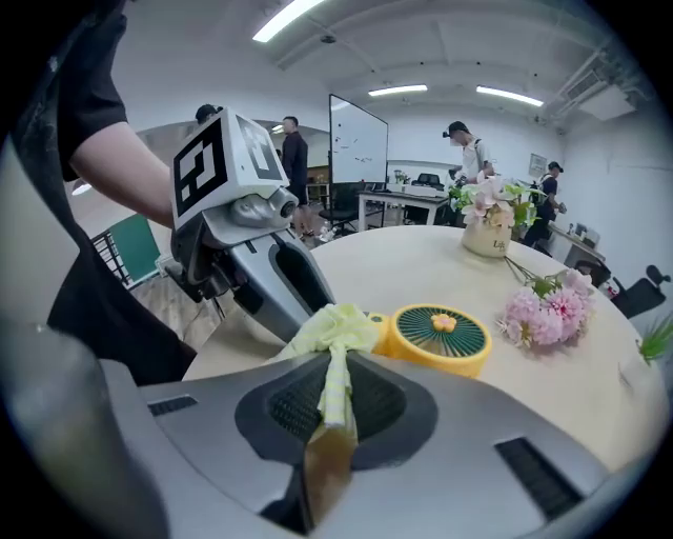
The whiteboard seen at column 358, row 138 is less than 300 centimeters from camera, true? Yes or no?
yes

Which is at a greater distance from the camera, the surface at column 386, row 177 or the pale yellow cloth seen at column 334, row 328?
the surface at column 386, row 177

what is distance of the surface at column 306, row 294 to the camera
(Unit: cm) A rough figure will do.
16 centimeters

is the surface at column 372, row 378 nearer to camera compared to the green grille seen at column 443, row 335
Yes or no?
yes

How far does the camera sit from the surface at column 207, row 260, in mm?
97 millimeters

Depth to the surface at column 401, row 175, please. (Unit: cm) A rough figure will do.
164 centimeters

